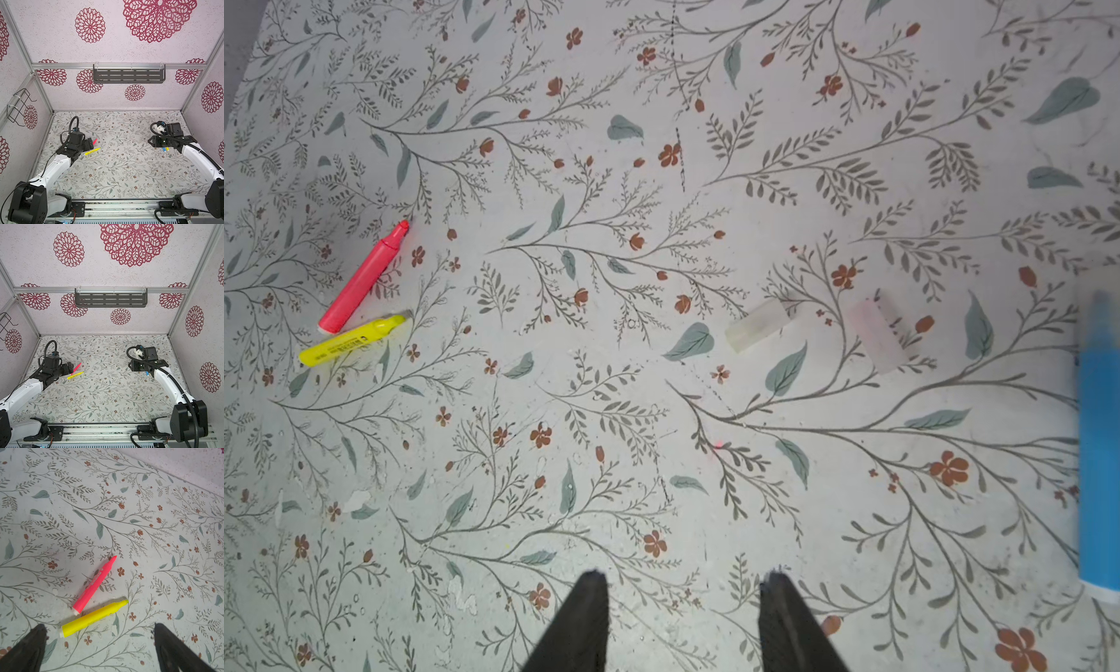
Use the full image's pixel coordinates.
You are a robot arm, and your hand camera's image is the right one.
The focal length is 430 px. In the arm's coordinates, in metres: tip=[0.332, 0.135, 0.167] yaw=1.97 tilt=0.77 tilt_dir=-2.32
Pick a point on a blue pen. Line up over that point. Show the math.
Blue pen: pixel (1102, 470)
Where the gripper would land: (783, 510)
Gap right in the image ≈ 0.137 m
Gap up in the image ≈ 0.020 m
Image right, in the arm's axes = (cos(yaw), sin(yaw)) = (cos(1.97), sin(1.97)) = (-0.389, 0.921)
Image up, in the arm's axes = (-sin(yaw), cos(yaw)) = (-0.921, -0.389)
Move = gap right × image right + gap up × image up = 0.137 × (-0.389, 0.921) + 0.020 × (-0.921, -0.389) = (-0.072, 0.118) m
Goal = tip + move = (0.332, 0.135) + (-0.072, 0.118) = (0.260, 0.253) m
Distance to move = √((-0.072)² + 0.118²) = 0.138 m
Lined up to begin with (within 0.02 m)? 0.138 ≥ 0.02, so no
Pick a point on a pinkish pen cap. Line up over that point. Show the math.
Pinkish pen cap: pixel (879, 335)
Where the gripper would land: (783, 510)
Gap right in the image ≈ 0.055 m
Gap up in the image ≈ 0.084 m
Image right, in the arm's axes = (cos(yaw), sin(yaw)) = (cos(1.97), sin(1.97)) = (-0.389, 0.921)
Image up, in the arm's axes = (-sin(yaw), cos(yaw)) = (-0.921, -0.389)
Move = gap right × image right + gap up × image up = 0.055 × (-0.389, 0.921) + 0.084 × (-0.921, -0.389) = (-0.099, 0.018) m
Goal = tip + move = (0.332, 0.135) + (-0.099, 0.018) = (0.233, 0.153) m
Distance to move = √((-0.099)² + 0.018²) = 0.101 m
Lined up to begin with (within 0.02 m)? 0.101 ≥ 0.02, so no
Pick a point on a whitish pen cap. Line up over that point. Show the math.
Whitish pen cap: pixel (759, 326)
Where the gripper would land: (783, 510)
Gap right in the image ≈ -0.007 m
Gap up in the image ≈ 0.095 m
Image right, in the arm's axes = (cos(yaw), sin(yaw)) = (cos(1.97), sin(1.97)) = (-0.389, 0.921)
Image up, in the arm's axes = (-sin(yaw), cos(yaw)) = (-0.921, -0.389)
Move = gap right × image right + gap up × image up = -0.007 × (-0.389, 0.921) + 0.095 × (-0.921, -0.389) = (-0.085, -0.043) m
Goal = tip + move = (0.332, 0.135) + (-0.085, -0.043) = (0.247, 0.092) m
Distance to move = √((-0.085)² + (-0.043)²) = 0.095 m
Lined up to begin with (within 0.02 m)? 0.095 ≥ 0.02, so no
